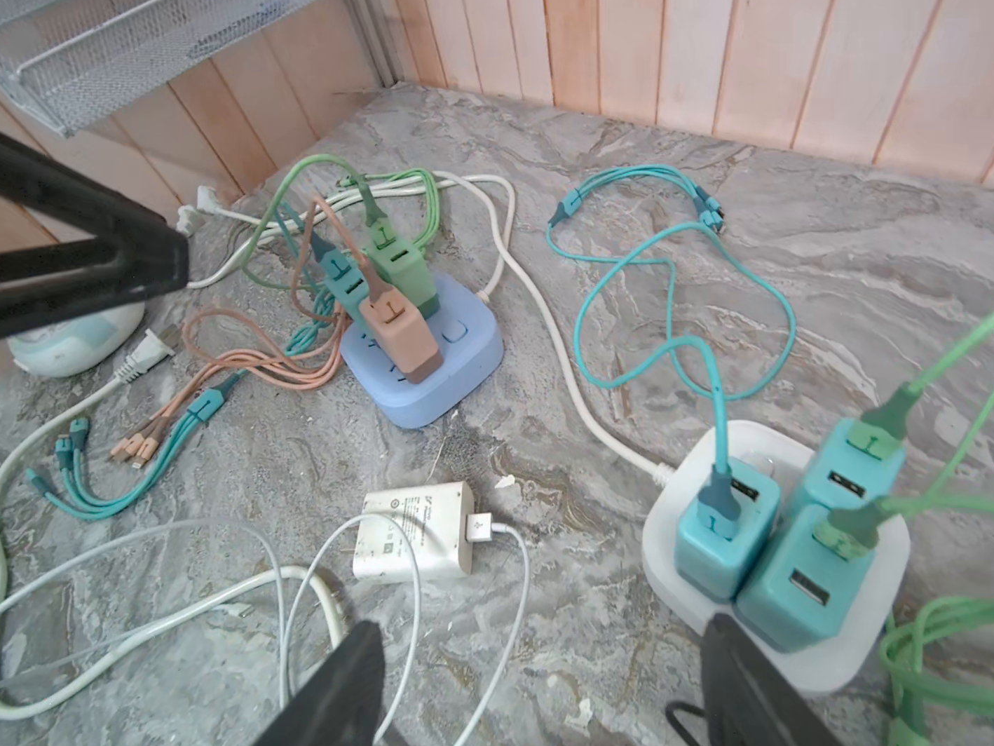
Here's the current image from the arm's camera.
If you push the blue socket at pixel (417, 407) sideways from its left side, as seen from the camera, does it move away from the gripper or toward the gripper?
Toward the gripper
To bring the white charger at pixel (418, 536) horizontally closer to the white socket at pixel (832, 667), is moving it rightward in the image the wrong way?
No
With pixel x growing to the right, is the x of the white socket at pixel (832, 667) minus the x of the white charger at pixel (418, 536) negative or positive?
Positive
